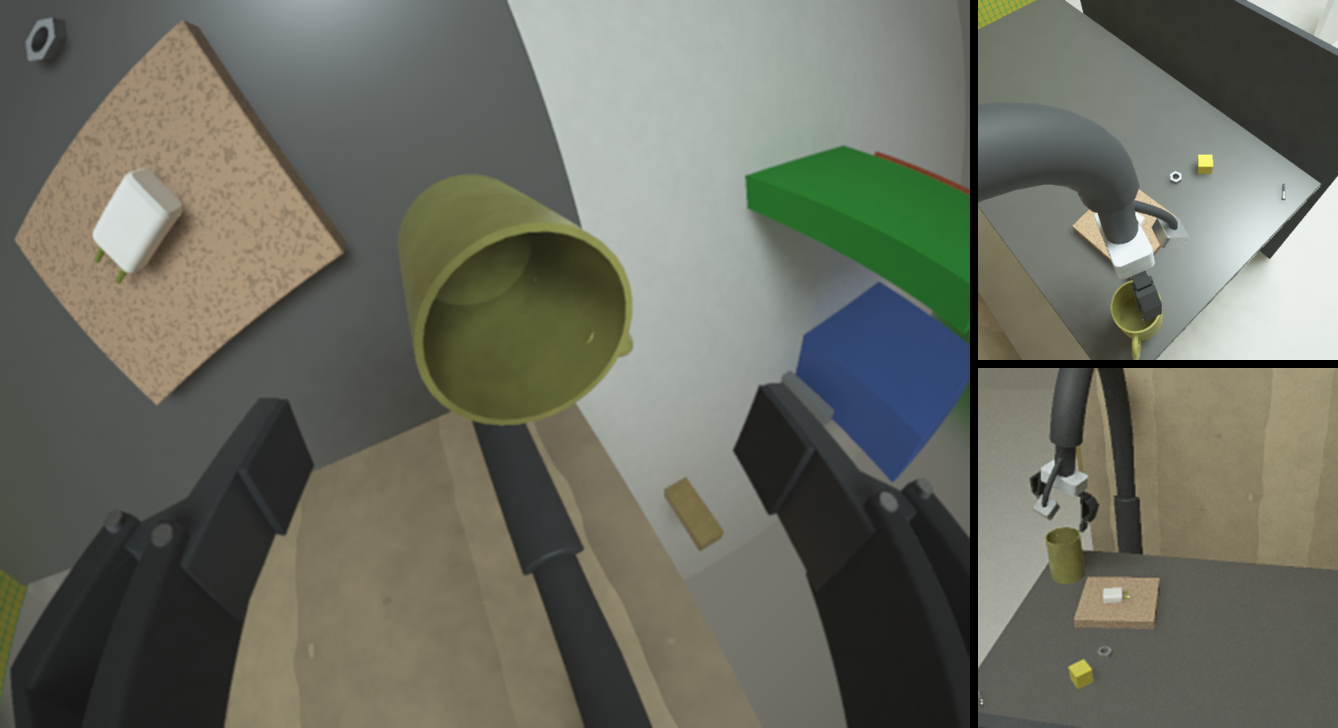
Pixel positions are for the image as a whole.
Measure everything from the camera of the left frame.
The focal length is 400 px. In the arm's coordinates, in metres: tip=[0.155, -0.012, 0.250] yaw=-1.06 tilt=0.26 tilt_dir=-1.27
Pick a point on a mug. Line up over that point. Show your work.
Mug: pixel (508, 302)
Going straight down, the gripper lands at: (433, 228)
Error right in the picture ≈ 0.038 m
Error up in the picture ≈ -0.048 m
Picture right, in the arm's axes = (cos(yaw), sin(yaw)) = (cos(-1.06), sin(-1.06)) = (0.489, -0.872)
Picture up, in the arm's axes = (-sin(yaw), cos(yaw)) = (0.872, 0.489)
Move = error right · picture right + error up · picture up = 0.038 · (0.489, -0.872) + (-0.048) · (0.872, 0.489) = (-0.023, -0.057) m
Target = tip + move = (0.155, -0.012) + (-0.023, -0.057) = (0.132, -0.069) m
Distance to move = √((-0.023)² + (-0.057)²) = 0.061 m
Lined up to begin with (within 0.02 m)? 0.061 ≥ 0.02, so no
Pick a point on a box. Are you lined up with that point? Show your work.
Box: pixel (216, 235)
Going straight down, the gripper lands at: (433, 228)
Error right in the picture ≈ -0.119 m
Error up in the picture ≈ 0.025 m
Picture right, in the arm's axes = (cos(yaw), sin(yaw)) = (cos(-1.06), sin(-1.06)) = (0.489, -0.872)
Picture up, in the arm's axes = (-sin(yaw), cos(yaw)) = (0.872, 0.489)
Move = error right · picture right + error up · picture up = -0.119 · (0.489, -0.872) + 0.025 · (0.872, 0.489) = (-0.036, 0.116) m
Target = tip + move = (0.155, -0.012) + (-0.036, 0.116) = (0.119, 0.104) m
Distance to move = √((-0.036)² + 0.116²) = 0.121 m
Lined up (within 0.02 m)? 0.121 ≥ 0.02, so no
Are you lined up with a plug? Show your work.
Plug: pixel (135, 221)
Going straight down, the gripper lands at: (433, 228)
Error right in the picture ≈ -0.150 m
Error up in the picture ≈ 0.050 m
Picture right, in the arm's axes = (cos(yaw), sin(yaw)) = (cos(-1.06), sin(-1.06)) = (0.489, -0.872)
Picture up, in the arm's axes = (-sin(yaw), cos(yaw)) = (0.872, 0.489)
Move = error right · picture right + error up · picture up = -0.150 · (0.489, -0.872) + 0.050 · (0.872, 0.489) = (-0.030, 0.155) m
Target = tip + move = (0.155, -0.012) + (-0.030, 0.155) = (0.125, 0.143) m
Distance to move = √((-0.030)² + 0.155²) = 0.158 m
Lined up (within 0.02 m)? 0.158 ≥ 0.02, so no
